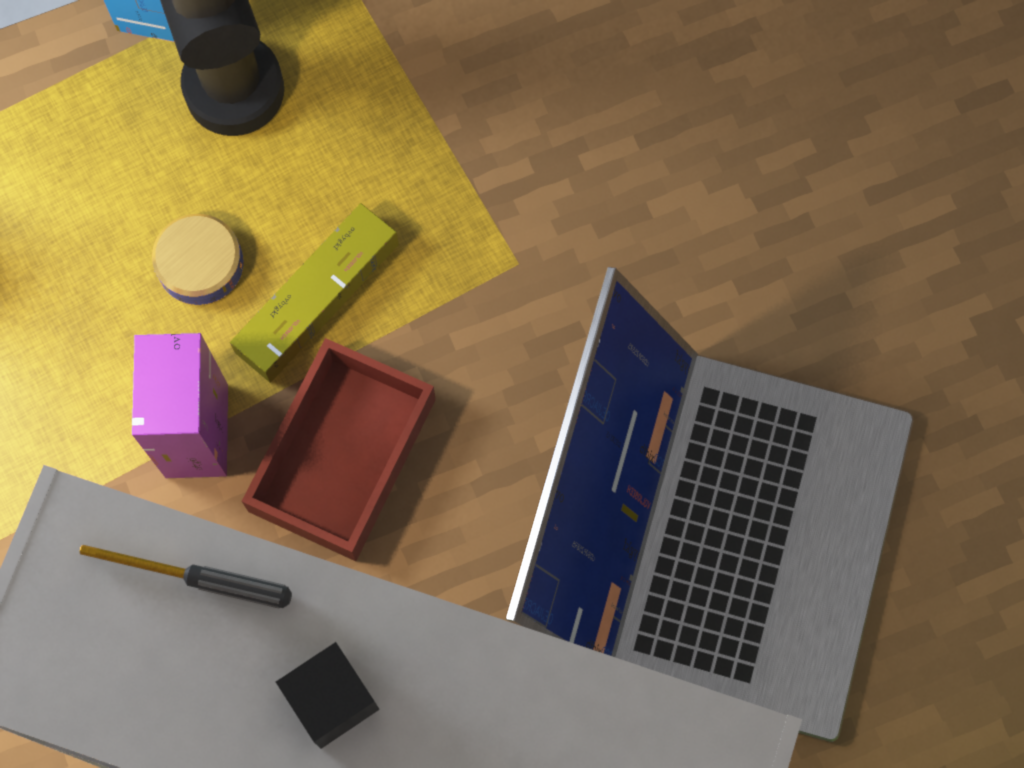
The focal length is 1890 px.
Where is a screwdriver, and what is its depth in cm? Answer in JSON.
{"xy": [206, 578], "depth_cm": 110.5}
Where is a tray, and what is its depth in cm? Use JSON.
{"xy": [339, 449], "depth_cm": 180.4}
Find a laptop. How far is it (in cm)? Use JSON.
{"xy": [712, 518], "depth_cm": 177.4}
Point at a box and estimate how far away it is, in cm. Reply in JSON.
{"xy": [180, 405], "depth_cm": 164.9}
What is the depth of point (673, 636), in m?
1.74
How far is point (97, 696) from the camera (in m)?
1.10
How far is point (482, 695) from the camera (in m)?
1.10
